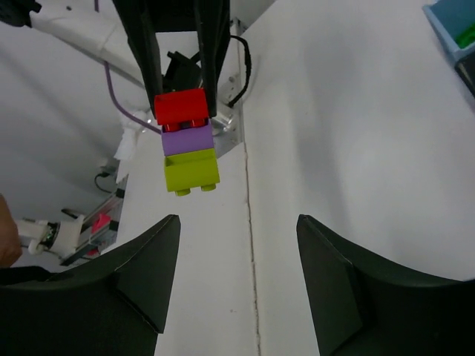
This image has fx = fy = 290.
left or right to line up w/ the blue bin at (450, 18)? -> I'd say right.
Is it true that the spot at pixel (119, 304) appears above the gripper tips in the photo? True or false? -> False.
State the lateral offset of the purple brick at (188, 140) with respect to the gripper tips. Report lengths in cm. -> 3.0 centimetres left, roughly.
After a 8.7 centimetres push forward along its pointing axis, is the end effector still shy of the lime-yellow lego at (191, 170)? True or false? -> False
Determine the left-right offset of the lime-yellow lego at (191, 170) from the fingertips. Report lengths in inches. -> That's 1.1 inches left.
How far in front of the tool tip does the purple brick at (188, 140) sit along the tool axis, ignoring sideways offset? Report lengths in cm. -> 5.7 centimetres or so.
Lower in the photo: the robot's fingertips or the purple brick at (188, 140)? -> The robot's fingertips are lower in the photo.
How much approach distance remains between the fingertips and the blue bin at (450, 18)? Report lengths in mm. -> About 232 millimetres, forward only.
